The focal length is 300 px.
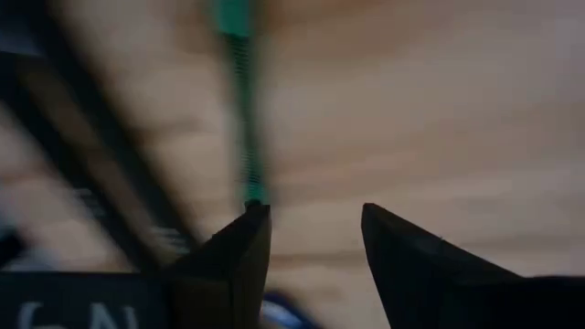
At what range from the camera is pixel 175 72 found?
17.3 centimetres

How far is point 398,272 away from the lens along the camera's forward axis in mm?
79

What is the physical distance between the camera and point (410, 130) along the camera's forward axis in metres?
0.172

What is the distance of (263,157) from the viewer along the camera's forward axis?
19.5cm

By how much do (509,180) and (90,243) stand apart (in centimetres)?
31.3

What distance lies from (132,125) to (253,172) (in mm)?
86

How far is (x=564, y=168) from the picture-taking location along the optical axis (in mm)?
171

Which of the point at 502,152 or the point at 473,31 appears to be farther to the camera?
the point at 502,152

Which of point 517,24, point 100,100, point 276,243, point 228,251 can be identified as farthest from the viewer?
point 276,243

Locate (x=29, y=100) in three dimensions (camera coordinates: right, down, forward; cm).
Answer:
(-16.4, -4.1, 18.1)

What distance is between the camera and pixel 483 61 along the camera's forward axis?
0.148 m

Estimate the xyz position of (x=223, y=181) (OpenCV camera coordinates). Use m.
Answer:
(-0.051, 0.010, 0.210)

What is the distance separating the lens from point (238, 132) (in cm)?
18.8

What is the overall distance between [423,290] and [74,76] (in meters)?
0.215

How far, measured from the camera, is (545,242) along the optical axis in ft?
0.654

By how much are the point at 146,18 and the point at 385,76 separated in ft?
0.436

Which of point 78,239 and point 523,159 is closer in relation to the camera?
point 523,159

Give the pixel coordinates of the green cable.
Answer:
(239, 110)
